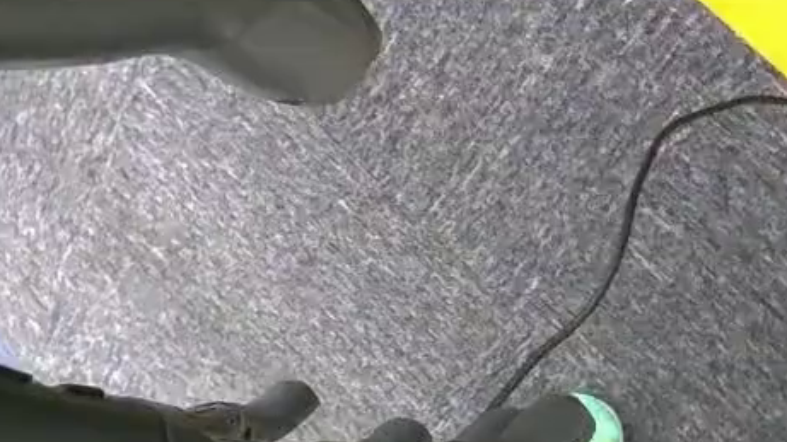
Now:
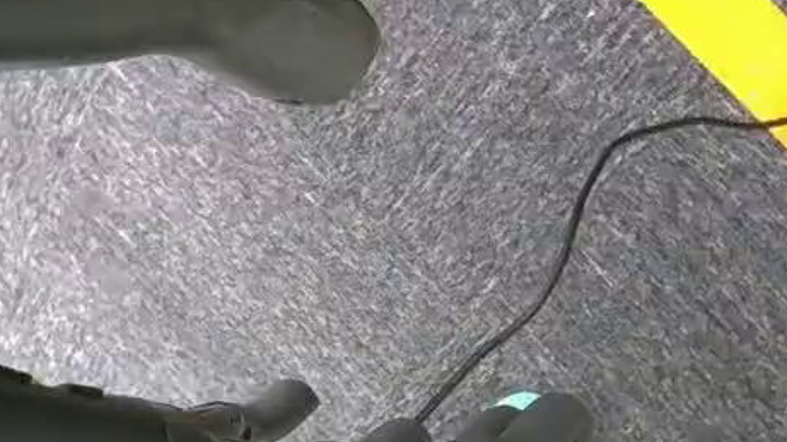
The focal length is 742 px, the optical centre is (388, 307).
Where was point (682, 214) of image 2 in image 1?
[732, 201]
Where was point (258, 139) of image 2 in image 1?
[289, 148]
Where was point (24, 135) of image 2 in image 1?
[56, 158]
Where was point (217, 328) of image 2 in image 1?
[254, 341]
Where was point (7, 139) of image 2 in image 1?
[40, 162]
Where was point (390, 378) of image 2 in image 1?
[432, 384]
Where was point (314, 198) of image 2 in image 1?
[348, 205]
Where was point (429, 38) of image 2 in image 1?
[460, 35]
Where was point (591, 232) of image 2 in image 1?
[637, 225]
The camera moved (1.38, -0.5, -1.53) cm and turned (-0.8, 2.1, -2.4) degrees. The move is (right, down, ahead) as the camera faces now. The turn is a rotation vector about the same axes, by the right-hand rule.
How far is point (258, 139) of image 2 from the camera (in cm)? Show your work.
In image 1: (289, 148)
Lens distortion: small
With the camera's turn undone = (289, 148) rotated by (0.8, -2.1, 2.4) degrees = (268, 132)
Shift in x = 268 - 258 = 10 px
Pixels from centre = 268 - 388 = -120 px
Depth = (focal length * move right - pixels from centre * move ahead) / shift = (742 * 1.38 - (-120) * (-1.53)) / 10 = (1023.96 - 183.6) / 10 = 840.36 / 10 = 84.0 cm
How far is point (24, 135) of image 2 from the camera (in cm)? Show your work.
In image 1: (56, 158)
Lens distortion: small
With the camera's turn undone = (56, 158) rotated by (0.8, -2.1, 2.4) degrees = (29, 130)
Shift in x = 29 - 24 = 5 px, too small to triangulate
Depth by eye ~ 100.7 cm
